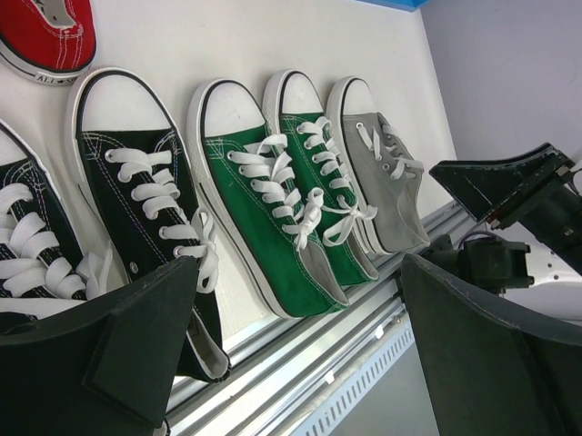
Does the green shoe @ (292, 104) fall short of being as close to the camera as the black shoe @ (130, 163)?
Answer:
Yes
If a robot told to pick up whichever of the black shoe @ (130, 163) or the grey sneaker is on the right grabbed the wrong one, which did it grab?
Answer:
The black shoe
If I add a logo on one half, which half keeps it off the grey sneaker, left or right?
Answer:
Left
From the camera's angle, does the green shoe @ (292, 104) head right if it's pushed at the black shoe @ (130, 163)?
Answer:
No
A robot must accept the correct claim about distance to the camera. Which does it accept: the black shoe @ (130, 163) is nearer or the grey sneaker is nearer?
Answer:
The black shoe is nearer
